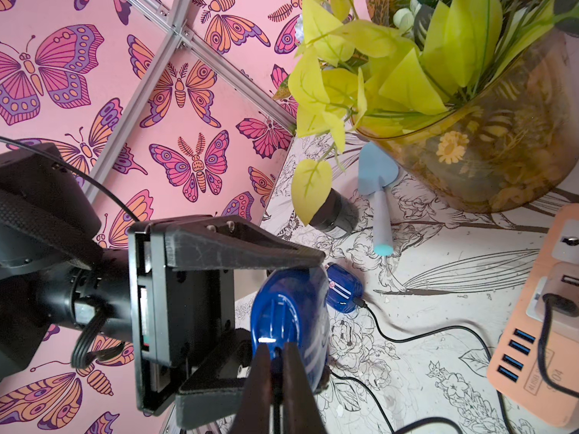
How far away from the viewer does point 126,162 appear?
0.606 meters

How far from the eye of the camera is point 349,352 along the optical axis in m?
0.364

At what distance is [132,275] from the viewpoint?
0.457 feet

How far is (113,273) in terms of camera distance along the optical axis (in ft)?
0.524

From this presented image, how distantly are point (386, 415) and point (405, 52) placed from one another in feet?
1.105

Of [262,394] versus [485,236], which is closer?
[262,394]

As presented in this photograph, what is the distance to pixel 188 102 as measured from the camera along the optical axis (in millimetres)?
678

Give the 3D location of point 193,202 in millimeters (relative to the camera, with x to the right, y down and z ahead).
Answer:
(-266, -39, 699)

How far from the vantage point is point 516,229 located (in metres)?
0.279

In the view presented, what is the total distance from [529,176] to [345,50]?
0.206 metres

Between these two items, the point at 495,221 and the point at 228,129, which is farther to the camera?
the point at 228,129

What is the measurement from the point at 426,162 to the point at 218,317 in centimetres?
22.9

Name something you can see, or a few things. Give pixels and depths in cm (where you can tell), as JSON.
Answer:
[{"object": "small blue trowel", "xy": [378, 172], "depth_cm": 43.9}, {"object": "table", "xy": [452, 264], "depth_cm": 31.1}, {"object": "thin black charging cable", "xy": [275, 387]}, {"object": "black cylinder", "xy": [336, 214], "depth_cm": 42.0}, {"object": "peach power strip", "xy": [568, 325], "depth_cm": 17.3}]

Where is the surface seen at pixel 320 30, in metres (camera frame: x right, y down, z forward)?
(0.028, -0.164, 0.242)

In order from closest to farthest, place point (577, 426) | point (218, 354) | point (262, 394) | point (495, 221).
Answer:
point (262, 394)
point (218, 354)
point (577, 426)
point (495, 221)

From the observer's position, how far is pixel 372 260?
394mm

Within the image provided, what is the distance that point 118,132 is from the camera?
57.0 centimetres

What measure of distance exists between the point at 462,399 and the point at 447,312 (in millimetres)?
74
